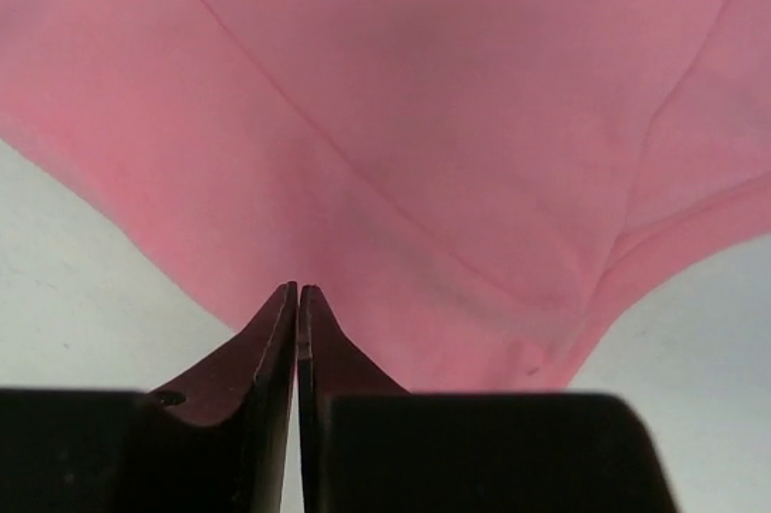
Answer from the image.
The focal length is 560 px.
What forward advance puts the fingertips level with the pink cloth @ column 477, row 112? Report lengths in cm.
5.5
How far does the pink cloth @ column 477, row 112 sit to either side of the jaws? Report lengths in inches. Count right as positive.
+2.1
